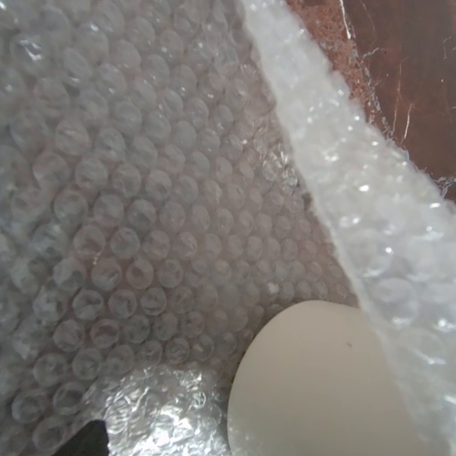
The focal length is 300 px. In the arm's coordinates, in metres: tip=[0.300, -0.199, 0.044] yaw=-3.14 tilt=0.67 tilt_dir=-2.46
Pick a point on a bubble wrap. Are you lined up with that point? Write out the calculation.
Bubble wrap: pixel (67, 232)
Spot straight below the gripper: (197, 391)
Error right in the image ≈ -0.043 m
Error up in the image ≈ 0.059 m
Image right, in the arm's axes = (cos(yaw), sin(yaw)) = (cos(-3.14), sin(-3.14)) = (-1.000, -0.002)
Image up, in the arm's axes = (-sin(yaw), cos(yaw)) = (0.002, -1.000)
Move = error right * image right + error up * image up = -0.043 * (-1.000, -0.002) + 0.059 * (0.002, -1.000) = (0.043, -0.059) m
Goal = tip + move = (0.300, -0.199) + (0.043, -0.059) = (0.343, -0.258) m
Length of the move = sqrt(0.043^2 + (-0.059)^2) = 0.073 m
Lined up (within 0.02 m)? 0.073 >= 0.02, so no
